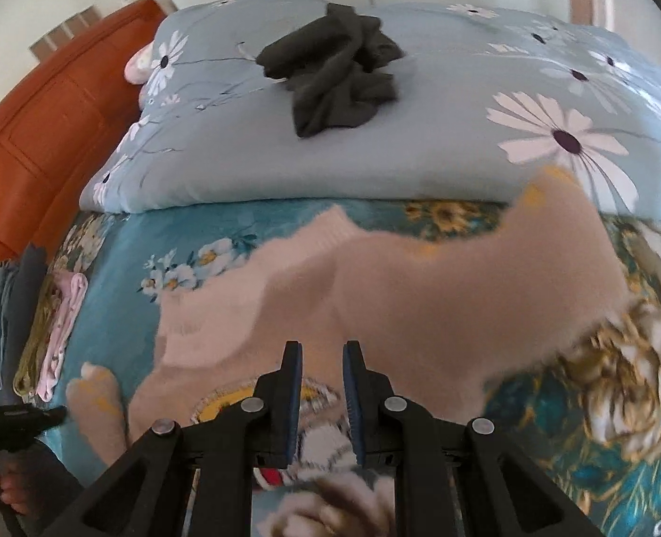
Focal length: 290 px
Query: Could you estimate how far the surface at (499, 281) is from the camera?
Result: Approximately 129 millimeters.
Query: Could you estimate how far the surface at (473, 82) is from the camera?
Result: Approximately 297 millimeters.
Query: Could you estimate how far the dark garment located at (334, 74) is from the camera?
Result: Approximately 315 millimeters.
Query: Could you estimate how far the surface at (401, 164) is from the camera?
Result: Approximately 290 millimeters.
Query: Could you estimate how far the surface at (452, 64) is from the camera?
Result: Approximately 340 millimeters.
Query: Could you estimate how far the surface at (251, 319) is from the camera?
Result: Approximately 236 millimeters.
